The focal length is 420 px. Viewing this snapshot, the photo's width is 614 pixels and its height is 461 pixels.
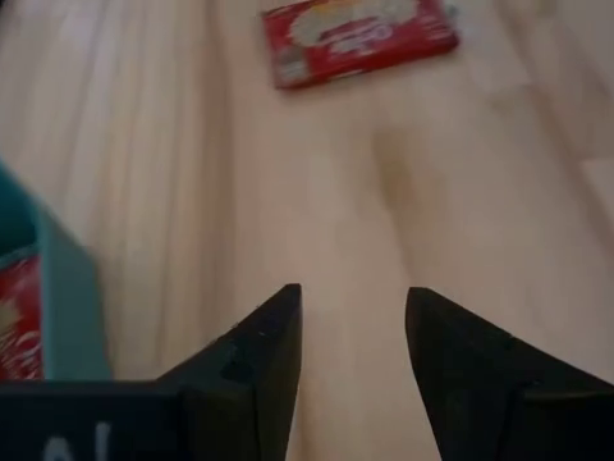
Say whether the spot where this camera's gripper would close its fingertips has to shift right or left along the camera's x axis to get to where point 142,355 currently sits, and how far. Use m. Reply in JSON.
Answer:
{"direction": "left", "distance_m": 0.118}

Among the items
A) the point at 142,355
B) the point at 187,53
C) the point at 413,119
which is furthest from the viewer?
the point at 187,53

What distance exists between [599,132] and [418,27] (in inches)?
6.54

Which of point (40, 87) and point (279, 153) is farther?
point (40, 87)

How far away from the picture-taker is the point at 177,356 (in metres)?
0.26

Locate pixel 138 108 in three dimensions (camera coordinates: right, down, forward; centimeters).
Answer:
(-15.1, -11.0, 37.8)

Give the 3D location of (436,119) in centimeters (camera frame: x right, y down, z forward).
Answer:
(10.1, -8.6, 32.0)

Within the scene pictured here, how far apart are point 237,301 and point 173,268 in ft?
0.18

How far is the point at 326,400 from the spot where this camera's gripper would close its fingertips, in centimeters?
14.7

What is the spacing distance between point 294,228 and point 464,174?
5.02 inches

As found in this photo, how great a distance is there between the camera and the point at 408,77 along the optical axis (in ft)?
1.13

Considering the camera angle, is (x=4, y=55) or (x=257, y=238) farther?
(x=4, y=55)

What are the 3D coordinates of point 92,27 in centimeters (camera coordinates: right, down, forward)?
(-23.0, -21.8, 45.2)

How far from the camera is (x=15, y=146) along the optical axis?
0.38 meters

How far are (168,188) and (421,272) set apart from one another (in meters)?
0.20

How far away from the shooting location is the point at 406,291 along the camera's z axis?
25.8cm

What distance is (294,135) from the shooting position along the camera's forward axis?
0.33m

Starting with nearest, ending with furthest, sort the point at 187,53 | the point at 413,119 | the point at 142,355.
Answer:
the point at 142,355, the point at 413,119, the point at 187,53

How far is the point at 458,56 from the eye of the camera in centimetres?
34.8

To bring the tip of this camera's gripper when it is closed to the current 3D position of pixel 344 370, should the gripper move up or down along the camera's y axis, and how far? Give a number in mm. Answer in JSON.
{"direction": "down", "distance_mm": 62}

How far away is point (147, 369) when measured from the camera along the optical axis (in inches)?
10.15

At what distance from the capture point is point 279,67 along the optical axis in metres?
0.36

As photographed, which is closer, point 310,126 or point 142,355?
point 142,355

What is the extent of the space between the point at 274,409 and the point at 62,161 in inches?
14.28

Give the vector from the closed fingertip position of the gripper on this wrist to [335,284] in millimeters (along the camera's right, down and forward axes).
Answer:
(5, 15, 159)

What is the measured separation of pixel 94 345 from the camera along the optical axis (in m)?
0.26

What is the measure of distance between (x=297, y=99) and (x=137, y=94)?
15.3 centimetres
